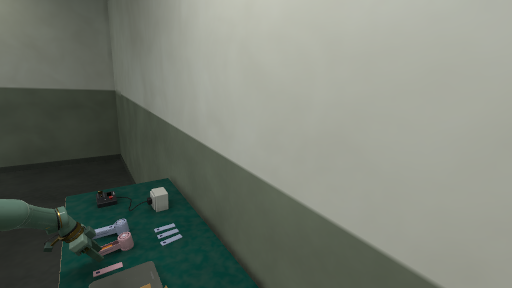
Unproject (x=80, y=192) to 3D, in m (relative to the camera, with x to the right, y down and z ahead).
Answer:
(-2.325, 0.642, 3.115)

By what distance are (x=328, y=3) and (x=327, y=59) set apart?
12.8 cm

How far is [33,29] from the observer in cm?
333.5

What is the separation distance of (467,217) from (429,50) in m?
0.29

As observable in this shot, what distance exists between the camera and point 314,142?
0.64 m

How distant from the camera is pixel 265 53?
0.76m

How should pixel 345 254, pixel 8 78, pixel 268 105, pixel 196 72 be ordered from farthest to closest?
pixel 8 78, pixel 196 72, pixel 268 105, pixel 345 254

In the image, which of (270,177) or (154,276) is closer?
(270,177)

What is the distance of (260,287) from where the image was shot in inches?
36.72

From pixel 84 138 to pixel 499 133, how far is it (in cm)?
492.0

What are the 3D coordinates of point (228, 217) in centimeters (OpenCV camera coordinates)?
(-12.8, 34.2, 109.5)

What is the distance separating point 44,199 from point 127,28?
7.573 ft

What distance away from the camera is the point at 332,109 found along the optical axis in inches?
22.84

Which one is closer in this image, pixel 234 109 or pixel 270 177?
pixel 270 177

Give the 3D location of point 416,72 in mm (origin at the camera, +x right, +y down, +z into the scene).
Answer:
(292, -130, 428)

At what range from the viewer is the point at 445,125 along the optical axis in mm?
402

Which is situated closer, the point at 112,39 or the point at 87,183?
the point at 87,183

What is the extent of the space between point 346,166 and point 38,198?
378.4 cm

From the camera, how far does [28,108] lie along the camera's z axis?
351.0cm

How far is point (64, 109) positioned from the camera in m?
3.76

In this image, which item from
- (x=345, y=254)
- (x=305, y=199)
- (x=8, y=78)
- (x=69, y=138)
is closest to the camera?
(x=345, y=254)

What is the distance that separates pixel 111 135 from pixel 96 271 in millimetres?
3909

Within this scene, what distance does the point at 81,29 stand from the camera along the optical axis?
3.64m
